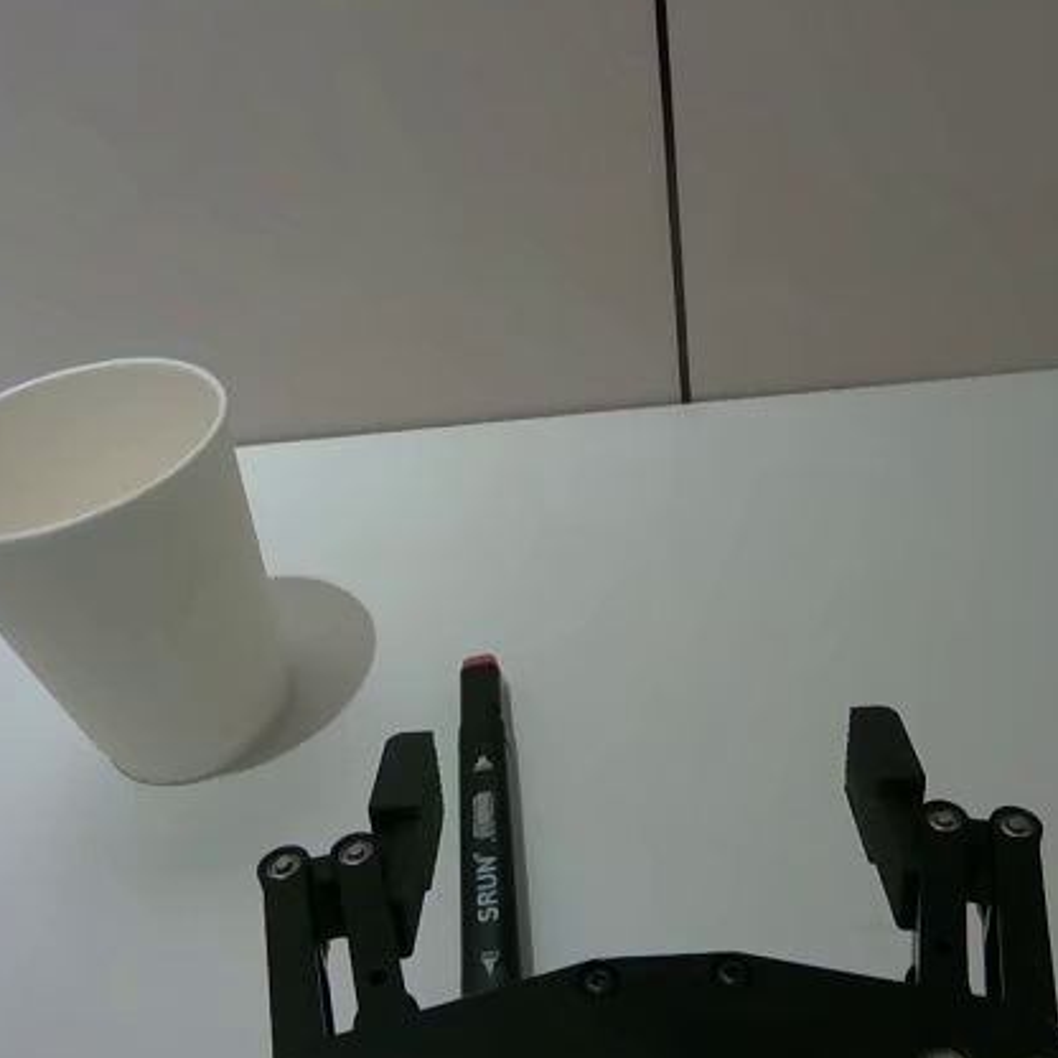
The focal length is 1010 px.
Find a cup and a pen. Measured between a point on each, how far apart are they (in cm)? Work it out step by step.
Cup: at (176, 675), depth: about 27.7 cm
Pen: at (492, 965), depth: about 23.9 cm
Gap across the image: about 11.1 cm
Depth gap = 27.7 - 23.9 = 3.8 cm
Straight-line distance = sqrt(gap across the image^2 + depth gap^2) = sqrt(11.1^2 + 3.8^2) = 11.7 cm
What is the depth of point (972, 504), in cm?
37.2
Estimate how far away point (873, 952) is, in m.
0.247
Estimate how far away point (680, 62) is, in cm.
36.5
